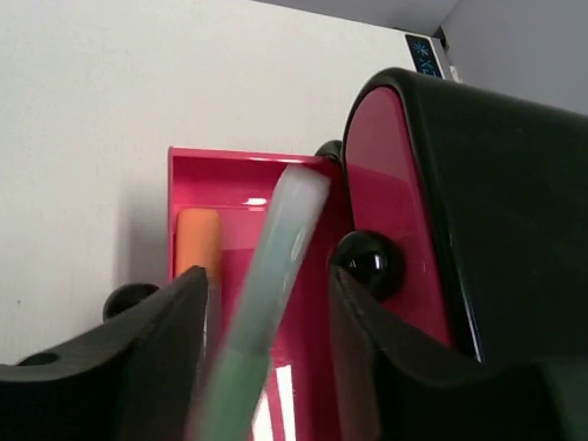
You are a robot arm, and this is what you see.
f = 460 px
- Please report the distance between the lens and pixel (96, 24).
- The camera is 379 mm from pixel (96, 24).
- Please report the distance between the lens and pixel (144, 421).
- The camera is 85 mm from pixel (144, 421).
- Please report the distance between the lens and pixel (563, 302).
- The camera is 166 mm from pixel (563, 302).
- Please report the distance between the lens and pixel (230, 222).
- The camera is 259 mm from pixel (230, 222).
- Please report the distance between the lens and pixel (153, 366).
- The camera is 90 mm from pixel (153, 366).
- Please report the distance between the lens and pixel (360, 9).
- The camera is 539 mm from pixel (360, 9).
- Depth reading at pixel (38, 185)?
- 302 mm, roughly.
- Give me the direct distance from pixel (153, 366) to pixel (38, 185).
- Best guess: 261 mm.
